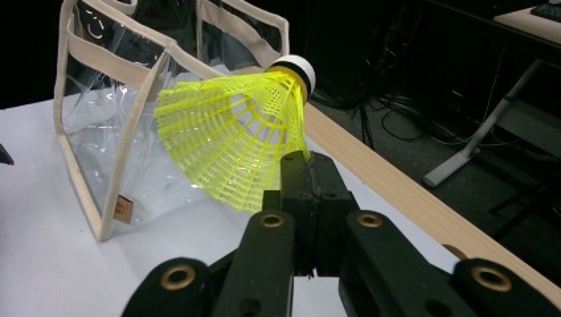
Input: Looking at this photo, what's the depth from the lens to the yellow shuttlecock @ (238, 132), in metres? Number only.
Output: 0.175
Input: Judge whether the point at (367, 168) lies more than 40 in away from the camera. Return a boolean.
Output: False
